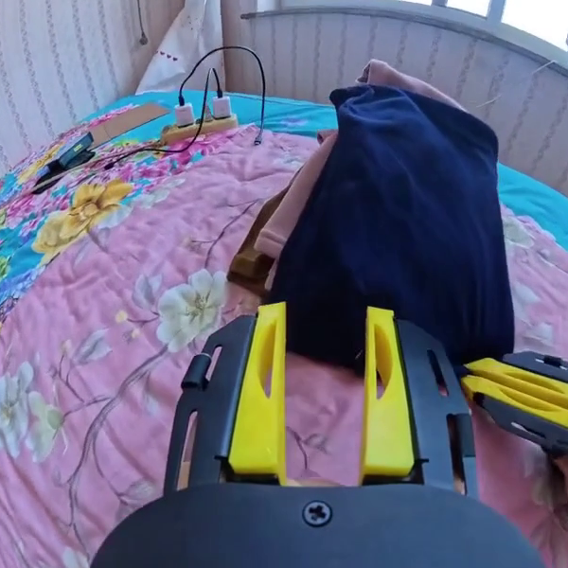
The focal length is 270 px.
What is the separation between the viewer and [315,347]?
22.8 cm

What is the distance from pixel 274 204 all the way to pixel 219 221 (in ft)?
0.37

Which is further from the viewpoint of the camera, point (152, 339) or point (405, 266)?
point (152, 339)

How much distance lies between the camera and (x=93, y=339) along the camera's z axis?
25.7cm

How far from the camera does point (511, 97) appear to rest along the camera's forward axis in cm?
65.7

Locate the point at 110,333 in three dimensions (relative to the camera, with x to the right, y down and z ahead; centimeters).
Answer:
(-19.3, 5.0, 26.1)

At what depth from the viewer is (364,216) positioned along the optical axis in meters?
0.21

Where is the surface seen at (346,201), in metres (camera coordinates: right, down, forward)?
(0.052, -0.071, 0.219)

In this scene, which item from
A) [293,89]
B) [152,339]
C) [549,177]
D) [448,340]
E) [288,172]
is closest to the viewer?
[448,340]

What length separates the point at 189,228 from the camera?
36.5 centimetres

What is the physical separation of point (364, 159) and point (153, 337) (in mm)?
267

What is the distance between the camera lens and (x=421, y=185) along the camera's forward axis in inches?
8.87

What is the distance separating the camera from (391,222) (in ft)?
0.70

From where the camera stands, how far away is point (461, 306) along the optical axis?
0.20m

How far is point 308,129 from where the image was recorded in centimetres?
55.7

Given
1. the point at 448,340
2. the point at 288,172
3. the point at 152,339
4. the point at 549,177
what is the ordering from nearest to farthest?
the point at 448,340
the point at 152,339
the point at 288,172
the point at 549,177

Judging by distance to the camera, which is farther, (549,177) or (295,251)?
(549,177)

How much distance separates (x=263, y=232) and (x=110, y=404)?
218 mm

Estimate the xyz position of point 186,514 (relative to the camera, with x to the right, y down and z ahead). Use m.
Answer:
(-0.024, 0.049, 0.043)

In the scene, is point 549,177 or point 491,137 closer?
point 491,137

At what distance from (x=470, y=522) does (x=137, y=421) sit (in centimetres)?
25.2

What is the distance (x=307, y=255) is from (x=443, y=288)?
124 mm

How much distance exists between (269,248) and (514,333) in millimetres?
281
